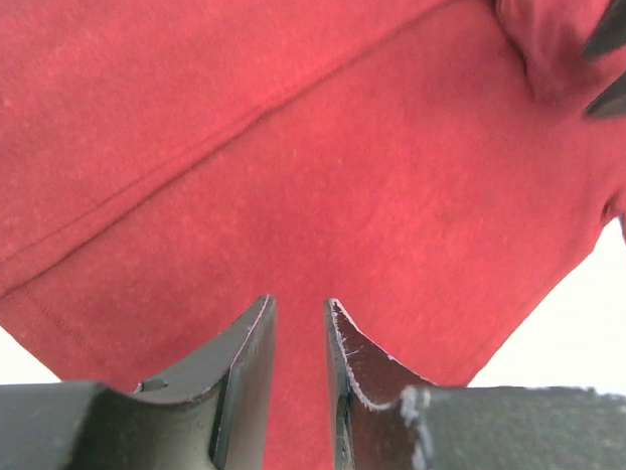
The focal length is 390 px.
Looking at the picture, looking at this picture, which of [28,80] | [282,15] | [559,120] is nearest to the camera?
[28,80]

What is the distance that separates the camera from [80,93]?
0.680ft

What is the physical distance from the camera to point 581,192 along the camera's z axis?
305 mm

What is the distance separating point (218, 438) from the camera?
0.067 metres

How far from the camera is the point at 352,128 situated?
0.250 meters

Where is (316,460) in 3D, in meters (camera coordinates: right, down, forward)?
(0.002, 0.143, 0.244)

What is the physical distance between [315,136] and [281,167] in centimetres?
3.0

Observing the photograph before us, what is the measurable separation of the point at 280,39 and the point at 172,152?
3.70 inches

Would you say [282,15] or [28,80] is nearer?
[28,80]

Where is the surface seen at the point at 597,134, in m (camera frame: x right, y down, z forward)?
(0.229, -0.081, 0.309)

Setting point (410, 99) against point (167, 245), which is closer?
point (167, 245)

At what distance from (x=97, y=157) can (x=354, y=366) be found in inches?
7.49

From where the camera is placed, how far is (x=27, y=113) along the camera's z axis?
20.1cm

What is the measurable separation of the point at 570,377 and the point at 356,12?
0.315 meters

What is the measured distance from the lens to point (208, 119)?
225 millimetres

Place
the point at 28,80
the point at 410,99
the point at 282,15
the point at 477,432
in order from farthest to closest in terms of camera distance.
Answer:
the point at 410,99 → the point at 282,15 → the point at 28,80 → the point at 477,432

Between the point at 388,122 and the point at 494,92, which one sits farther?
the point at 494,92

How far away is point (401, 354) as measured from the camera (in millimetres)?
260

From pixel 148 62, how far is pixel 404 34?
0.531ft

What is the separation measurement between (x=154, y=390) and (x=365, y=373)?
0.039m

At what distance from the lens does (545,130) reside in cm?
29.4

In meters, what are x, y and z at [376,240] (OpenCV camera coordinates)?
(0.042, 0.003, 0.255)

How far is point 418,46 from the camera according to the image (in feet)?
0.863
